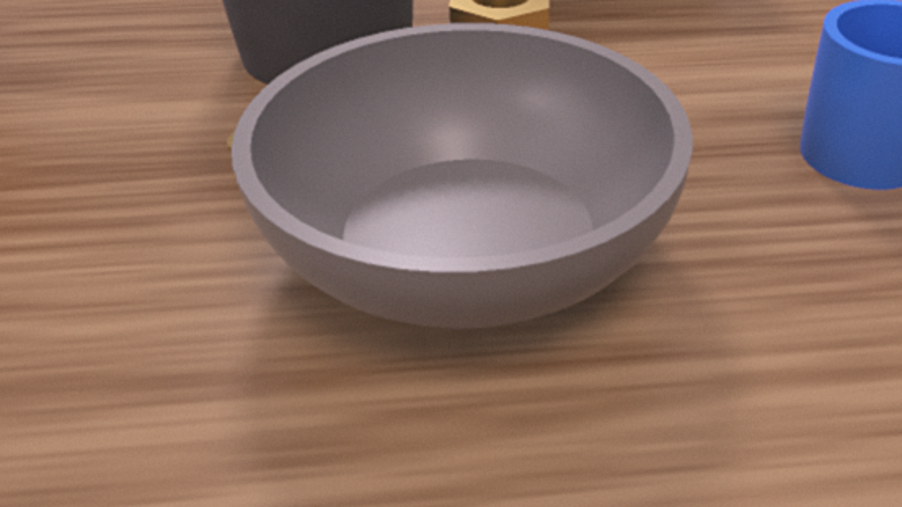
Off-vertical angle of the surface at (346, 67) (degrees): 5 degrees
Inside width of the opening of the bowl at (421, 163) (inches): 4 in
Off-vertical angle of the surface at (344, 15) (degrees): 4 degrees
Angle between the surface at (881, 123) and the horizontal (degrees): 88 degrees
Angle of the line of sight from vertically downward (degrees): 51 degrees
